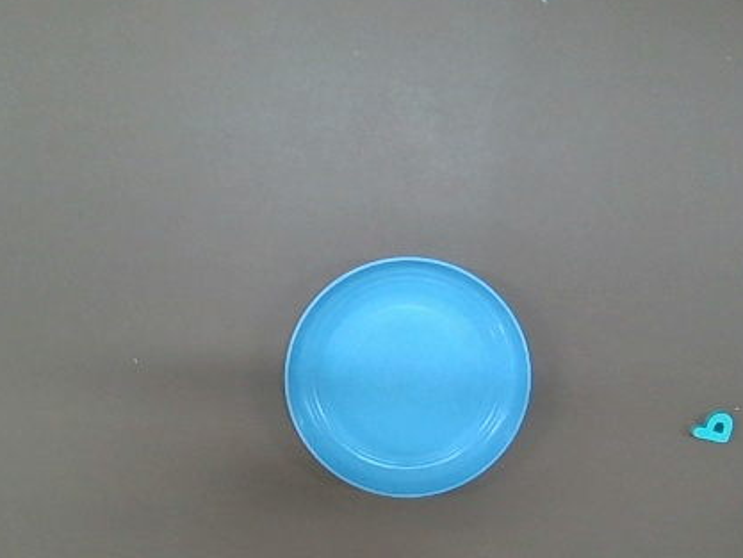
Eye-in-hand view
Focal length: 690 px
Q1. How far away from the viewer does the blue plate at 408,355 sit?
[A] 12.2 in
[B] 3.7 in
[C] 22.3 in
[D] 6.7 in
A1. C

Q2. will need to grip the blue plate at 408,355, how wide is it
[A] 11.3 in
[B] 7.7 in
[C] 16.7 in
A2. B

